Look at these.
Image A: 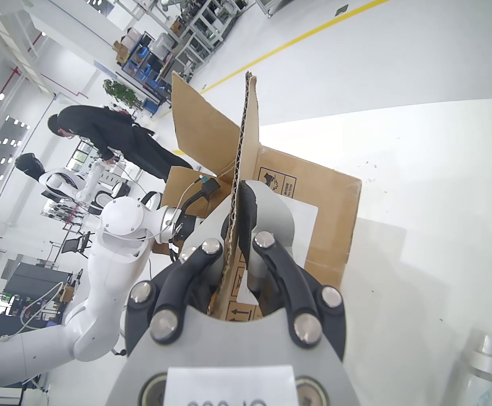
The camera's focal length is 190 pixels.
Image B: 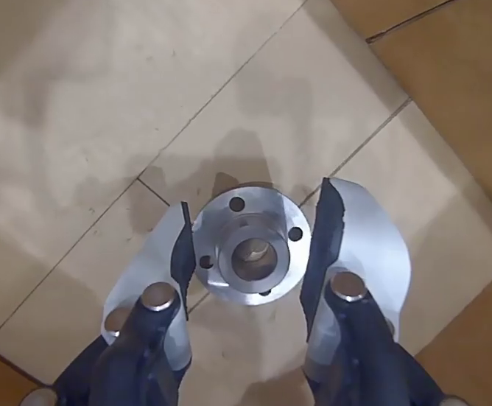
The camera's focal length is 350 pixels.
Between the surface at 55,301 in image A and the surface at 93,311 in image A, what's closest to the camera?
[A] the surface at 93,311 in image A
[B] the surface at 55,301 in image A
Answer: A
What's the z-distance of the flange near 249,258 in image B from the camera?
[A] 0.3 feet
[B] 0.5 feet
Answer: B
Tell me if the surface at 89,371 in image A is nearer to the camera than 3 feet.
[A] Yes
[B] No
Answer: B
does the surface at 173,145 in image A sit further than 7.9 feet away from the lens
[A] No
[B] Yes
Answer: B
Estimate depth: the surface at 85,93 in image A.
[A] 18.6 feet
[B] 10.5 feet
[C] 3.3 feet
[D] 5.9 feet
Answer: A
